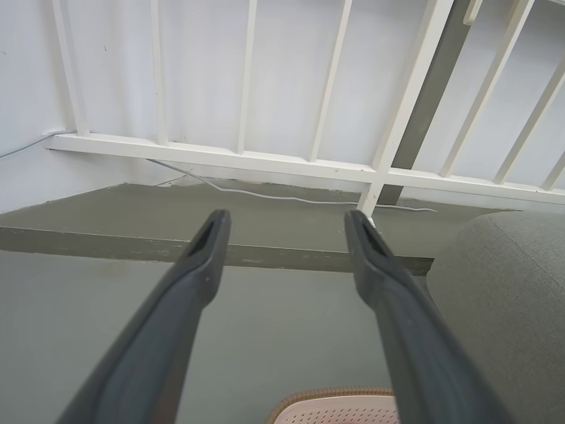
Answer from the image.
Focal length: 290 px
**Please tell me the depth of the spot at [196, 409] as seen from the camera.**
0.486 m

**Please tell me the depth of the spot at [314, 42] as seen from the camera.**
0.809 m

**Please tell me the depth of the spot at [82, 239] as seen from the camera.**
0.667 m

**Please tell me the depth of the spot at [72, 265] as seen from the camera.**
0.668 m

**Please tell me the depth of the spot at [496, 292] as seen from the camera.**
0.485 m

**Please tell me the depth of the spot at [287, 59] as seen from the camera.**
0.826 m

